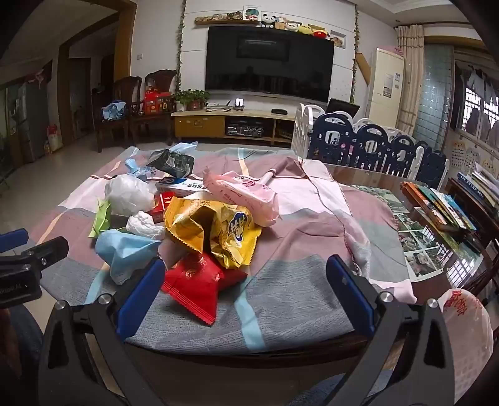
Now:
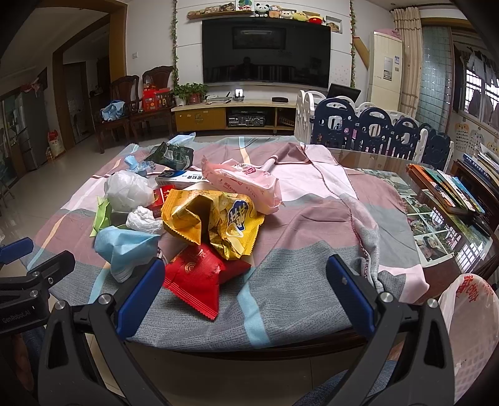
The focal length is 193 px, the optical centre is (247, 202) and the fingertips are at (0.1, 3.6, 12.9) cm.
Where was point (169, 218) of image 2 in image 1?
[171, 226]
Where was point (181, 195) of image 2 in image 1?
[184, 204]
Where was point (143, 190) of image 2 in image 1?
[145, 196]
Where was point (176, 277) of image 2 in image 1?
[177, 283]
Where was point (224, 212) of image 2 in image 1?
[225, 223]
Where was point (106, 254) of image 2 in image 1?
[107, 257]
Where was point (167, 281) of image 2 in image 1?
[167, 285]
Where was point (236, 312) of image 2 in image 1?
[233, 318]
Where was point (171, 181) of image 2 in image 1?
[172, 188]
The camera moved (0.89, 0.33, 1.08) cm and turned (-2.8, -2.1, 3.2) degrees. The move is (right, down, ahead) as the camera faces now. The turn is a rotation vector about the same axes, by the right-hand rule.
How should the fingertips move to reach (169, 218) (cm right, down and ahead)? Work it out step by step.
In image 1: (171, 226)
Lens distortion: small
Corrected for the turn = (171, 226) rotated by (2.8, 2.1, -3.2) degrees = (181, 220)
Parallax in x = 181 - 169 = 12 px
Pixels from centre = 181 - 247 = -66 px
Depth = (focal length * move right - pixels from centre * move ahead) / parallax = (193 * 0.89 - (-66) * 1.08) / 12 = (171.77 - (-71.28)) / 12 = 243.05 / 12 = 20.3 cm
Right of the camera: about -8.7 cm
Down from the camera: about 1.8 cm
Offset = (right, down, depth) - fingertips = (-8.7, 1.8, 20.3) - (0.1, 3.6, 12.9) = (-8.8, -1.8, 7.4) cm
Would the fingertips close on that exact spot? no
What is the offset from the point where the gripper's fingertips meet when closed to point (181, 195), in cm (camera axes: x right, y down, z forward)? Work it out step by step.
In image 1: (184, 204)
Lens distortion: too large to triangulate
Depth by eye: about 23.0 cm
Right of the camera: about -8.1 cm
Down from the camera: about -0.8 cm
Offset = (right, down, depth) - fingertips = (-8.1, -0.8, 23.0) - (0.1, 3.6, 12.9) = (-8.2, -4.4, 10.1) cm
Would the fingertips close on that exact spot? no
